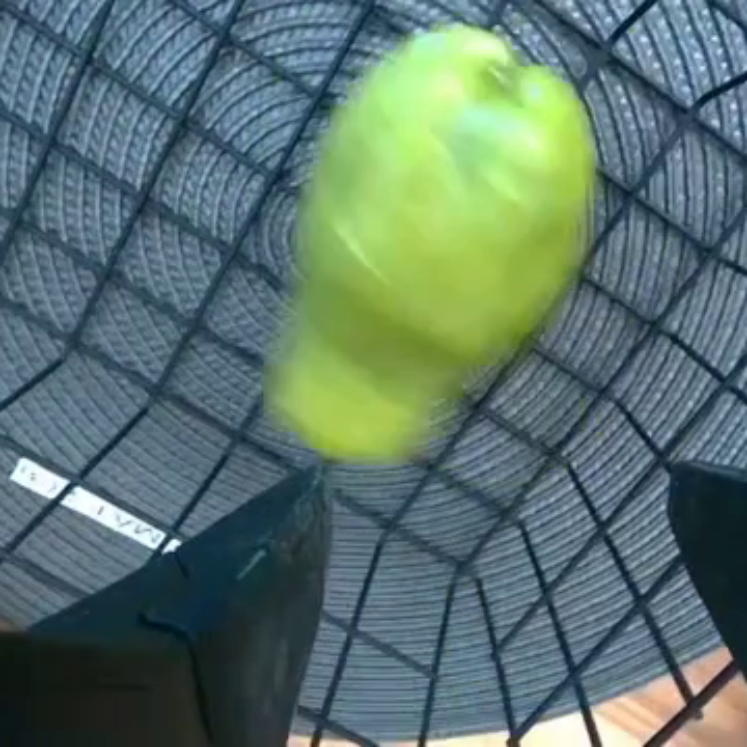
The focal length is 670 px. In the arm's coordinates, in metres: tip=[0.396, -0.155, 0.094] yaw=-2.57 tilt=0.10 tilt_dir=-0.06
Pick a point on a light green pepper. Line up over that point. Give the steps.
Light green pepper: pixel (430, 229)
Spot straight below the gripper: (502, 338)
Error right in the picture ≈ -0.017 m
Error up in the picture ≈ 0.038 m
Picture right, in the arm's axes = (cos(yaw), sin(yaw)) = (cos(-2.57), sin(-2.57)) = (-0.841, -0.541)
Picture up, in the arm's axes = (-sin(yaw), cos(yaw)) = (0.541, -0.841)
Move = error right * picture right + error up * picture up = -0.017 * (-0.841, -0.541) + 0.038 * (0.541, -0.841) = (0.035, -0.023) m
Goal = tip + move = (0.396, -0.155) + (0.035, -0.023) = (0.431, -0.178) m
Length of the move = sqrt(0.035^2 + (-0.023)^2) = 0.042 m
Lined up before moving (within 0.02 m)? 0.042 >= 0.02, so no
